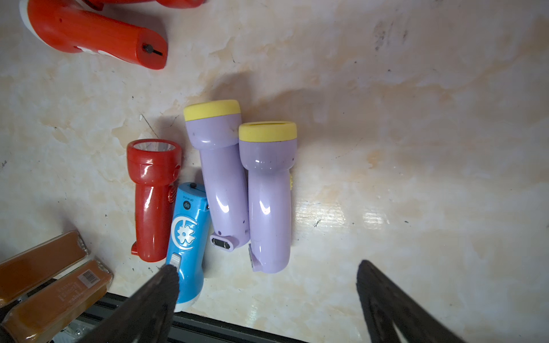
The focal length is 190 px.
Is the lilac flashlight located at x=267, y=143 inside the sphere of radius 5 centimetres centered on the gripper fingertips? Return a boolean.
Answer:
False
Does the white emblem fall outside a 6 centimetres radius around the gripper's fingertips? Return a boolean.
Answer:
True
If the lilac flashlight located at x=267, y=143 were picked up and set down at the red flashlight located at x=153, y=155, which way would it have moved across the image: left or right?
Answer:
left
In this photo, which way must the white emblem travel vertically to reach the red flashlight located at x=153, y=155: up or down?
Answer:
up
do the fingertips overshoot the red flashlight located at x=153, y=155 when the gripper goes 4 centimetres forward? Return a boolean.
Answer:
False
